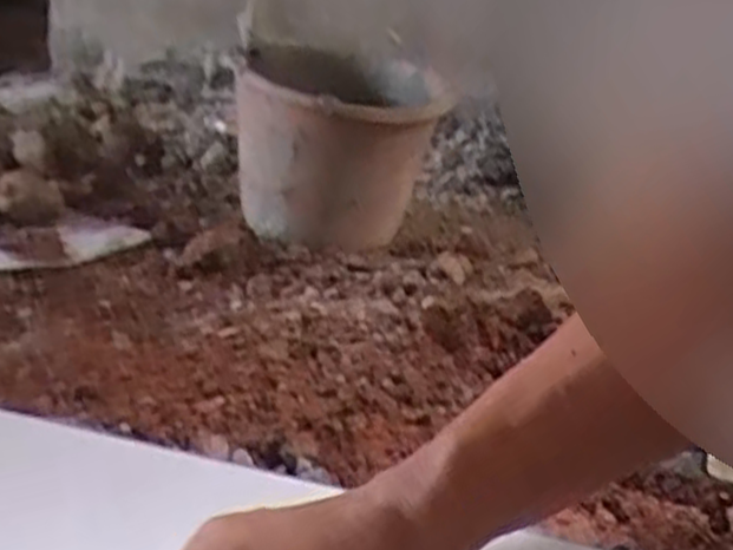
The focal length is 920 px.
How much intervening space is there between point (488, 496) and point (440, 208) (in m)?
0.91

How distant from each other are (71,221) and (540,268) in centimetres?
51.8

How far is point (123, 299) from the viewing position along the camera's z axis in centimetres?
87.1

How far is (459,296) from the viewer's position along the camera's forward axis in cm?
92.9

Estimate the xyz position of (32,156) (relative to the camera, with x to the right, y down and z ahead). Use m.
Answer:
(-0.432, -0.153, 1.194)

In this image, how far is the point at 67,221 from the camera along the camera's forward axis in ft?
3.29

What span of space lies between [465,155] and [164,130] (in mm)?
452

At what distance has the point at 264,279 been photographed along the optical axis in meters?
0.93

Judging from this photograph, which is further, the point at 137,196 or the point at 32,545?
the point at 137,196

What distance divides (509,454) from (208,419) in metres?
0.39

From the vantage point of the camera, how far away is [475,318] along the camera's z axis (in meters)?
0.87

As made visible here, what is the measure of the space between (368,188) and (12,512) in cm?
50.7

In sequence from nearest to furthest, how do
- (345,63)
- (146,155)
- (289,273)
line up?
(289,273) → (345,63) → (146,155)

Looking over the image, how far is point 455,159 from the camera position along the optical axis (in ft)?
4.28

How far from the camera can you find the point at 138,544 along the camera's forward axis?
0.64 m

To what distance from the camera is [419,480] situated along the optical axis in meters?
0.33

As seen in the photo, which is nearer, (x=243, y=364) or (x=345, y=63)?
(x=243, y=364)

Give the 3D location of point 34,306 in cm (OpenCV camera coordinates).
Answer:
(-30.4, 2.9, 84.7)

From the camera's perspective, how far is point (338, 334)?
812mm

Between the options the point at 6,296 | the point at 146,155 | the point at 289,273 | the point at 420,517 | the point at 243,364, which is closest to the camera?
the point at 420,517

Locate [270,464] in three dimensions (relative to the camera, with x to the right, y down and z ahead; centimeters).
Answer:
(-6.7, 13.2, 64.3)

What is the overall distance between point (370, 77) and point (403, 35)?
111 mm

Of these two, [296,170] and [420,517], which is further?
[296,170]
